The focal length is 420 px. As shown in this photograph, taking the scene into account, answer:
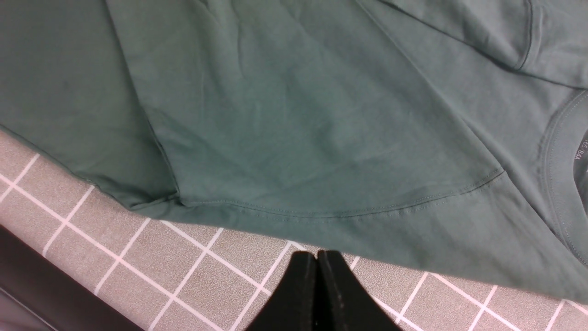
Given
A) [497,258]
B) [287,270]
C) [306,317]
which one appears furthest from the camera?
[497,258]

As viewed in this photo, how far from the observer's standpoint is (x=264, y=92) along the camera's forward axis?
0.321m

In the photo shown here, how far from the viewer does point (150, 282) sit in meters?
0.303

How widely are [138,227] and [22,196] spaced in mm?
88

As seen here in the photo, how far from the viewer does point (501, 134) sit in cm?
32.3

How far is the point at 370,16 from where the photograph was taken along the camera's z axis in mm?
331

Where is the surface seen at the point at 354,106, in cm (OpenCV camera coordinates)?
(4.0, -5.1, 32.2)

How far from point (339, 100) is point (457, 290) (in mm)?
167

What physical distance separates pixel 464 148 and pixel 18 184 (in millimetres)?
333

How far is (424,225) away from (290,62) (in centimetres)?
16.0

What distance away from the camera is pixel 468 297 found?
31.0 cm

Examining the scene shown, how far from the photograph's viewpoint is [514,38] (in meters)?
0.334

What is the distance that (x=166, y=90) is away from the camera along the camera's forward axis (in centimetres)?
31.7

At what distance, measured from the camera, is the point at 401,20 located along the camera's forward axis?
1.096ft

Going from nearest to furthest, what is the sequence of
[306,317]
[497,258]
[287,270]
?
[306,317], [287,270], [497,258]

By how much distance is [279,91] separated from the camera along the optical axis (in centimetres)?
32.2

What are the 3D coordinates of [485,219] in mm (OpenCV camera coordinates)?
(132, 33, 304)

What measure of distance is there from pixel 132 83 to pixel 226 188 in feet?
0.370

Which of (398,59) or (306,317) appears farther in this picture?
(398,59)

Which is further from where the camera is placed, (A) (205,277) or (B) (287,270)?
(A) (205,277)

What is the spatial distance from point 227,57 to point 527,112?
237 mm

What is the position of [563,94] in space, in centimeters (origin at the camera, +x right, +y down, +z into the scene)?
(20.5, -6.1, 32.8)
